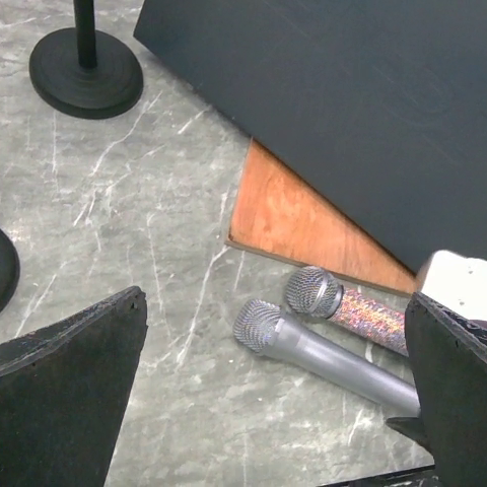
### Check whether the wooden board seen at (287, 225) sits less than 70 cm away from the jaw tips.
yep

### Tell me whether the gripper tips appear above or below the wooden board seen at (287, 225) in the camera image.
below

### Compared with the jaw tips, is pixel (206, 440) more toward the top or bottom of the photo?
bottom

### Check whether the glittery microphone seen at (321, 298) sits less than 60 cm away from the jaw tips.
yep

